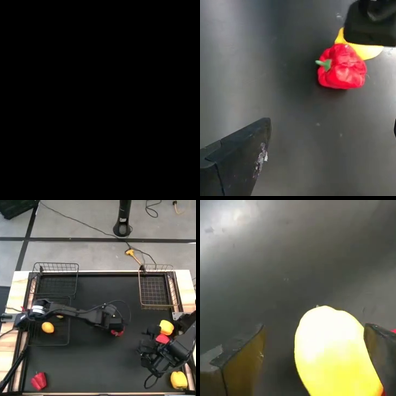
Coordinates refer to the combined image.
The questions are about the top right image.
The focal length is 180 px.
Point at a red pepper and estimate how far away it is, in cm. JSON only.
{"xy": [342, 67], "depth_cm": 26.3}
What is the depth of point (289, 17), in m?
0.320
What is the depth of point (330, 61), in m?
0.278
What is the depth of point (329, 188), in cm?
27.4
